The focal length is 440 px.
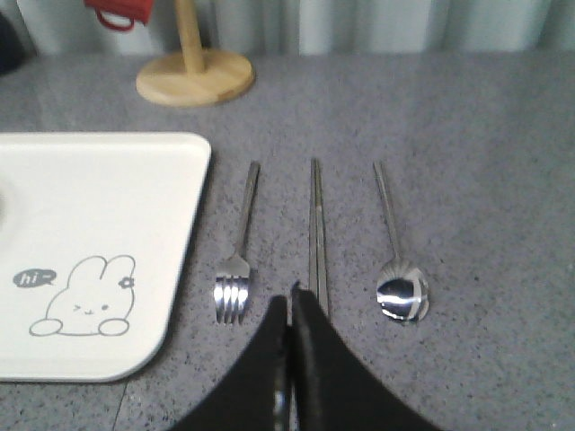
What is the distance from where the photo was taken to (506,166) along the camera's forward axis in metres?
0.423

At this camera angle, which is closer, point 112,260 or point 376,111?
point 112,260

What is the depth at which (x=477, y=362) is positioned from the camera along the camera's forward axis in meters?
0.282

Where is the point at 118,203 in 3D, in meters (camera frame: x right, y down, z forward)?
(-0.148, -0.002, 0.396)

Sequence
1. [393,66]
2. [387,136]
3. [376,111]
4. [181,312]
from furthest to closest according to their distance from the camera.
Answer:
[393,66]
[376,111]
[387,136]
[181,312]

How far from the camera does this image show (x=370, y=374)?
77 mm

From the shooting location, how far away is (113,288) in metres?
0.328

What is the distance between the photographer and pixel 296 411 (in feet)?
0.308

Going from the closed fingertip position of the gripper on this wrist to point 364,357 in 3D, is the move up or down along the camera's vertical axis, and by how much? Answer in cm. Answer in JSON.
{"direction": "down", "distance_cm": 6.6}

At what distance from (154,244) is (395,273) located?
191 mm

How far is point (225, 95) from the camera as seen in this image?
0.521m

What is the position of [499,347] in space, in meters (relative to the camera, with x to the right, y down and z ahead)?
(0.139, 0.092, 0.289)

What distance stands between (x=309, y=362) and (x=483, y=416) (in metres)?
0.229

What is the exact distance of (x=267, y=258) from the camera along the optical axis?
1.141 feet

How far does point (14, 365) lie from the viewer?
282 millimetres

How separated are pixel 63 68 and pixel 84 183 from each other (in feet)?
0.872

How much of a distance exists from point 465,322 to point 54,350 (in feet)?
0.900

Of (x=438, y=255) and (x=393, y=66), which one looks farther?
(x=393, y=66)

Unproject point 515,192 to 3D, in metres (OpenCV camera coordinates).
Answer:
(0.205, -0.011, 0.397)

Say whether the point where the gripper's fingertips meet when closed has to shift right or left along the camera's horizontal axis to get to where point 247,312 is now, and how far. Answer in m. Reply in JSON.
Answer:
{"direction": "left", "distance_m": 0.029}

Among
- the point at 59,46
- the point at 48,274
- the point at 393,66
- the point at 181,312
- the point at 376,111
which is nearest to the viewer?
the point at 181,312

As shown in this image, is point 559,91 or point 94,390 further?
point 559,91

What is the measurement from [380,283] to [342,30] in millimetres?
406

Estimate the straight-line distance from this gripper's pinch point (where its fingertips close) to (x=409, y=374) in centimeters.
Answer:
19.1

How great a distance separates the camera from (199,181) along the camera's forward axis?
39.8 cm

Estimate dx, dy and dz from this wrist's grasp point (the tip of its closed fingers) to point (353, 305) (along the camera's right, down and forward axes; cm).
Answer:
(4.6, 3.9, 19.8)

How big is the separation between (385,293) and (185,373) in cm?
14.7
